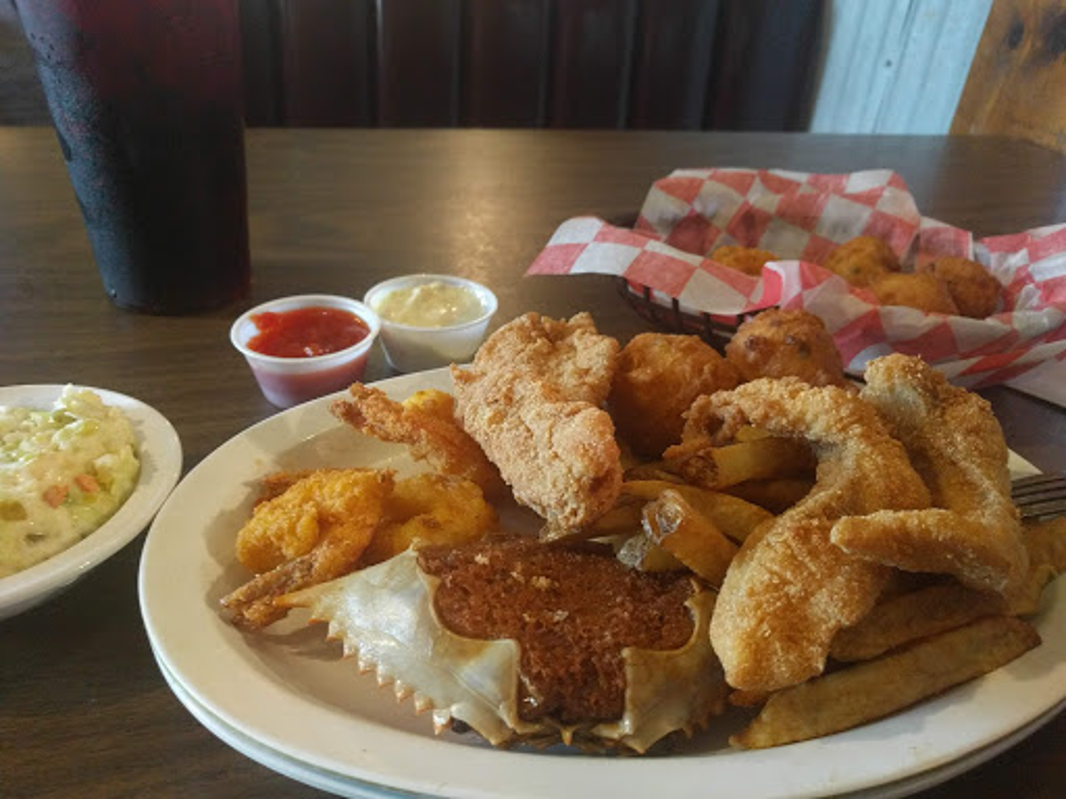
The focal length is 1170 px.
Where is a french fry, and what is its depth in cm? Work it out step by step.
Location: (887, 683)
Edges: (729, 741), (1033, 629)
Size in pixels = sqrt((1033 - 729)^2 + (741 - 629)^2) = 324 px
Physical size: about 8.8 cm
Distance from the camera = focal length * physical size / size in pixels = 1170 * 8.8 / 324 = 31.8 cm
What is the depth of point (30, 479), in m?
0.362
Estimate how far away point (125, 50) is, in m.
0.482
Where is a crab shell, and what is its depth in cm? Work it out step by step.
Location: (490, 666)
Edges: (286, 604), (719, 712)
Size in pixels = sqrt((719 - 286)^2 + (712 - 604)^2) = 446 px
Physical size: about 12.2 cm
Distance from the camera = focal length * physical size / size in pixels = 1170 * 12.2 / 446 = 32.0 cm
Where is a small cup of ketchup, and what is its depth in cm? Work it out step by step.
Location: (305, 346)
Edges: (242, 354), (377, 333)
Size in pixels = sqrt((377 - 242)^2 + (354 - 333)^2) = 137 px
Physical size: about 6.0 cm
Distance from the camera = focal length * physical size / size in pixels = 1170 * 6.0 / 137 = 51.2 cm
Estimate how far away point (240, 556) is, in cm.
37.0
